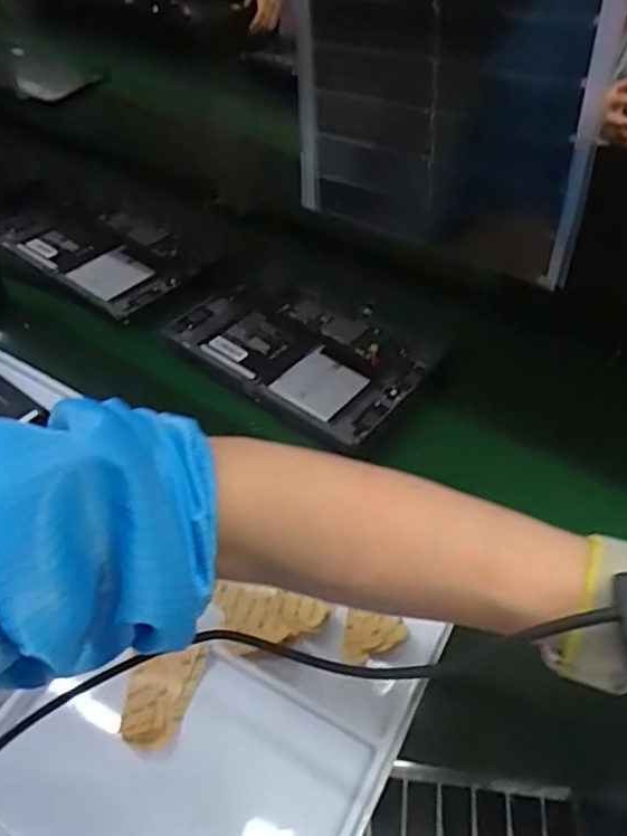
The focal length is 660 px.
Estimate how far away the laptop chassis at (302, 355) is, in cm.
70.6
